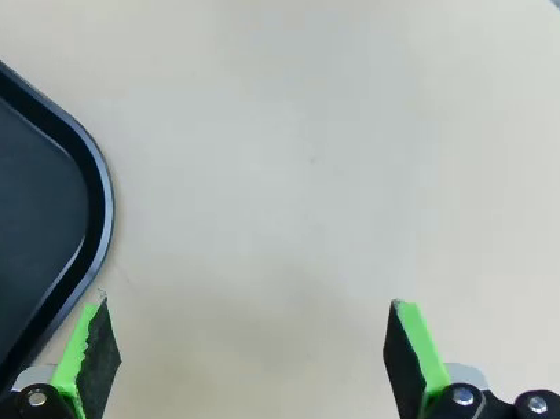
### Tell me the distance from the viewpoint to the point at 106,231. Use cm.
22.8

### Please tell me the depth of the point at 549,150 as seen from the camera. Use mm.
295

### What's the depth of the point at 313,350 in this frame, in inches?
10.0

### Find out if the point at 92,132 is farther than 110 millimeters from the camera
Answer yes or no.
Yes.

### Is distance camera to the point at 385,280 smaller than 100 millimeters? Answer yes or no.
No.

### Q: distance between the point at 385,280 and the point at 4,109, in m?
0.223

